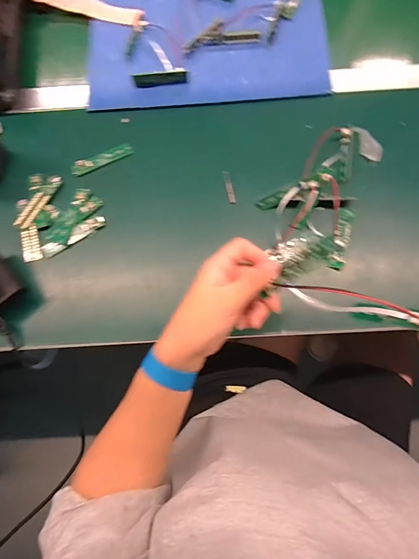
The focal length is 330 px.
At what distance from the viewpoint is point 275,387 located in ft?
1.495

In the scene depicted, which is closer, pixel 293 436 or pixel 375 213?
pixel 293 436

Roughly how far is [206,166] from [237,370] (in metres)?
0.347

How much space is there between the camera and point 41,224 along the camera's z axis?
44.1 cm

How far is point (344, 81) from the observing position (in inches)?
26.36

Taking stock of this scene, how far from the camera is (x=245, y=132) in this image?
18.56 inches

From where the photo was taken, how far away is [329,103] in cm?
47.2

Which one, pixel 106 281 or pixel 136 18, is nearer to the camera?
pixel 106 281

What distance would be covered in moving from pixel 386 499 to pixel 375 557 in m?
0.049

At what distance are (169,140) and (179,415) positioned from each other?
0.366 metres

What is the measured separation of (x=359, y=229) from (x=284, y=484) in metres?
0.320

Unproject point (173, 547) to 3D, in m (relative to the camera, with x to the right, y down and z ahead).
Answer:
(-0.023, 0.171, 0.210)

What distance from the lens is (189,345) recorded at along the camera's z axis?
0.897 ft

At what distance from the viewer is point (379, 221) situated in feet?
1.430

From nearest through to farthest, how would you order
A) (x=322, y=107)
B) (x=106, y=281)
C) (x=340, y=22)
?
(x=106, y=281) < (x=322, y=107) < (x=340, y=22)

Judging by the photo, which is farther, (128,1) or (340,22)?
(340,22)

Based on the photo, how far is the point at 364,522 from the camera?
243mm

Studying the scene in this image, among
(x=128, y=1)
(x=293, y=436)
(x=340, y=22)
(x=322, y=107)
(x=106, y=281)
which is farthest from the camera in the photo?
(x=340, y=22)

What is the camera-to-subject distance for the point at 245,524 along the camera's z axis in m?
0.225

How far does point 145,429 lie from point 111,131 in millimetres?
405

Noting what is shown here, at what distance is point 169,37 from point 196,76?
0.077 meters

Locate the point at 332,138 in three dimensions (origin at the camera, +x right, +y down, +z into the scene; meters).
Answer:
(0.169, -0.192, 0.450)

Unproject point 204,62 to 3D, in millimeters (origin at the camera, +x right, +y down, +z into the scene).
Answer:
(-8, -326, 493)
